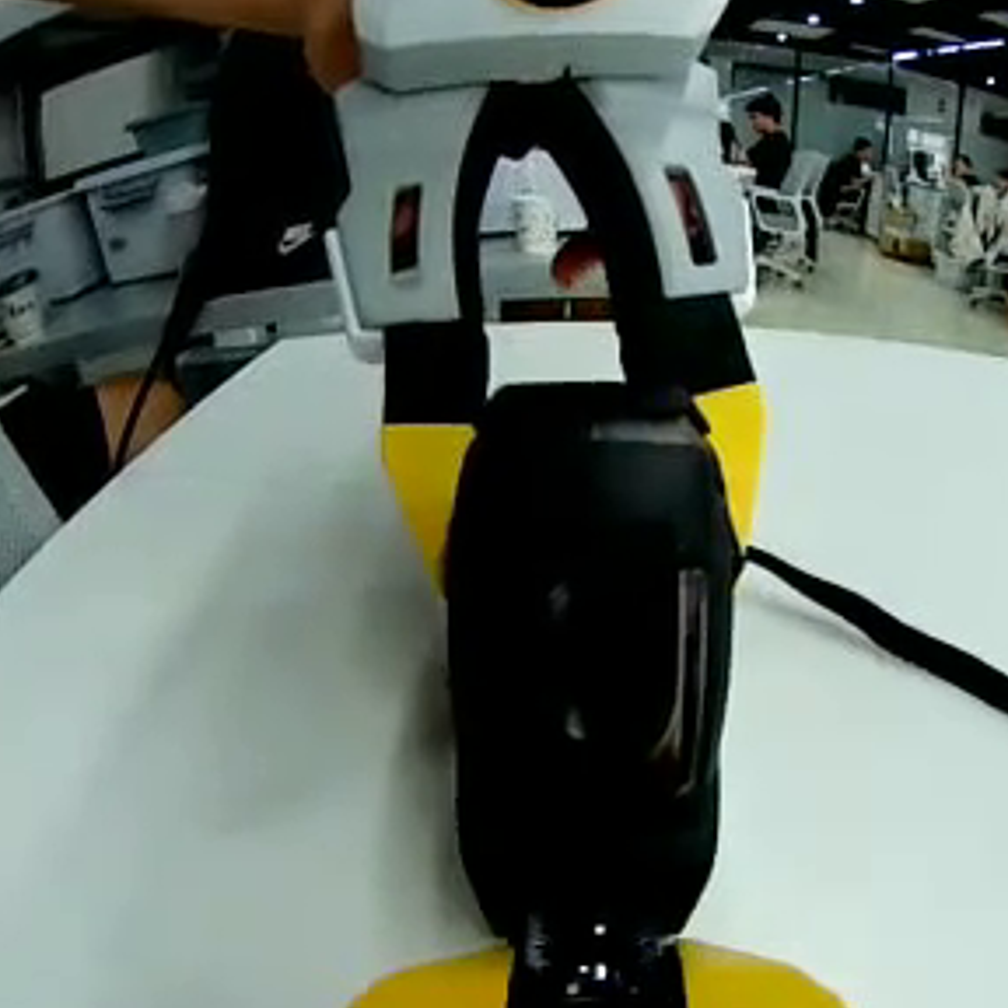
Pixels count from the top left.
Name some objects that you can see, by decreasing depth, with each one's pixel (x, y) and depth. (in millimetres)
- white office chair: [957, 243]; 4209 mm
- white office chair: [785, 218]; 3798 mm
- gray storage bin: [145, 215]; 998 mm
- white cup: [533, 215]; 945 mm

